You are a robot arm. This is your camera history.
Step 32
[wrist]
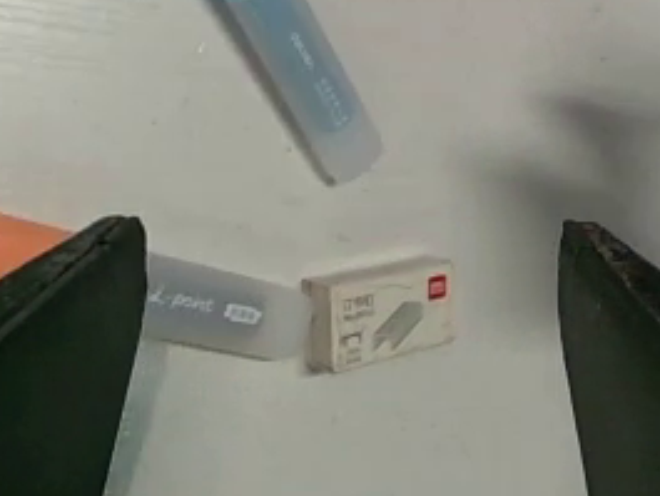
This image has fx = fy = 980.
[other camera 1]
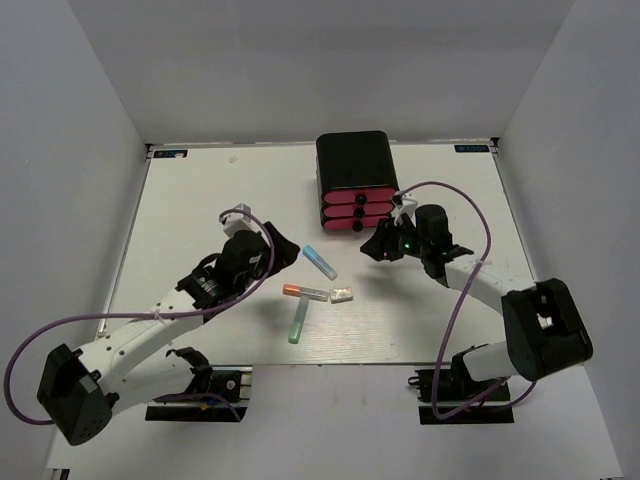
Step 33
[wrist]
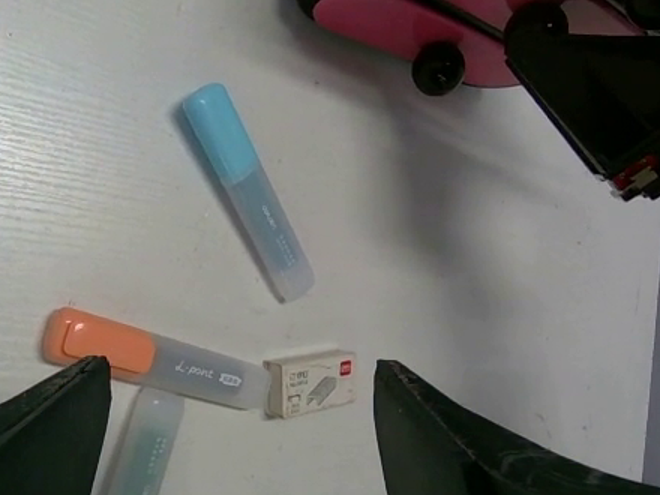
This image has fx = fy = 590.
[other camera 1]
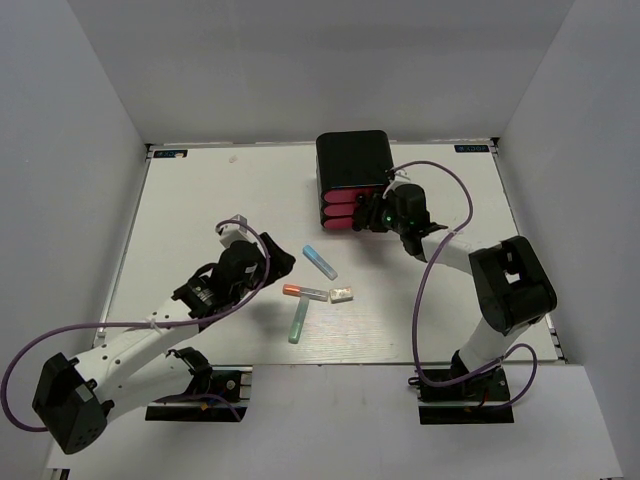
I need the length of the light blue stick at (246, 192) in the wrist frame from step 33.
Around 0.118 m, longest side.

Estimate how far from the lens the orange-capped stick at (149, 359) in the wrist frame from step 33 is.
Estimated at 0.265 m.

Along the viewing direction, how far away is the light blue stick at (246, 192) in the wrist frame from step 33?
Depth: 0.293 m.

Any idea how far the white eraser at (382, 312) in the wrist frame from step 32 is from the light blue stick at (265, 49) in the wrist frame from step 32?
roughly 0.098 m

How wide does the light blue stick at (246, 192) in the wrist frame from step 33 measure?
roughly 0.022 m

